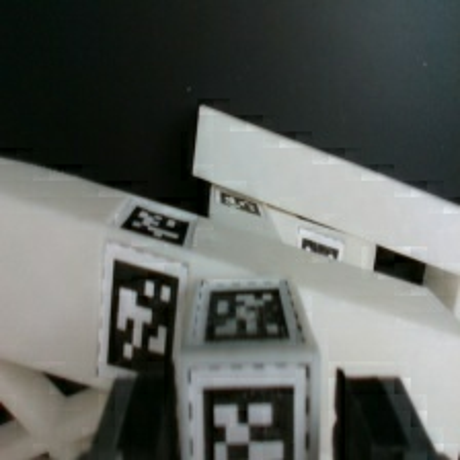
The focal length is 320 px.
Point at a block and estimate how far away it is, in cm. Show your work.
Position in the image: (247, 385)
Opposite edges: (181, 369), (317, 369)
Apparent size = 317 − 181 = 136 px
Real size ≈ 2.9 cm
Distance = focal length × real size / apparent size = 320 × 2.9 / 136 = 6.8 cm
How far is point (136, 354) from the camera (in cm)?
10.5
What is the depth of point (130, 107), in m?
0.19
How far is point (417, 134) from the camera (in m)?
0.20
